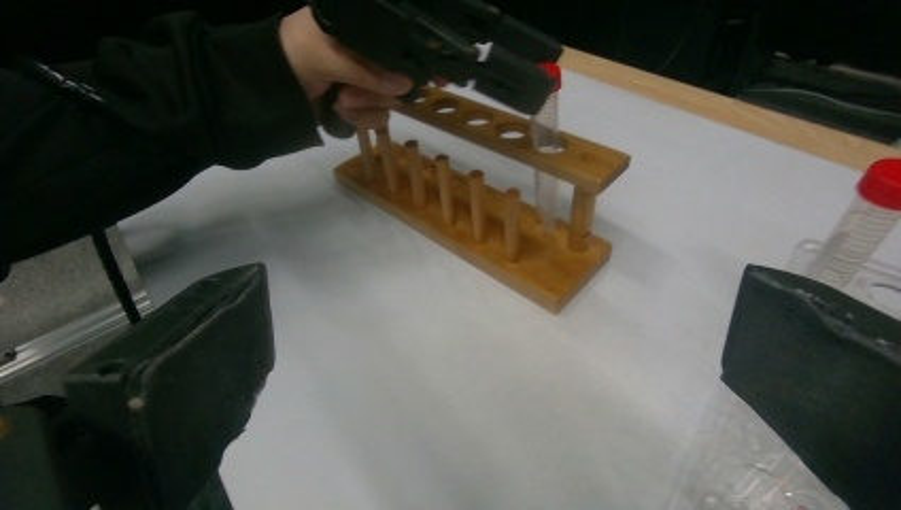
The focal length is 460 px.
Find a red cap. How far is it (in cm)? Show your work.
Position in the image: (880, 181)
Endpoints: (879, 160), (879, 205)
Size in the image = 205 - 160 = 45 px
True size ≈ 1.8 cm
Distance from the camera = focal length × true size / size in the image = 460 × 1.8 / 45 = 18.4 cm
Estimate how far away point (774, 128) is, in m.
0.471
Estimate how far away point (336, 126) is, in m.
0.314
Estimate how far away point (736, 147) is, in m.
0.416
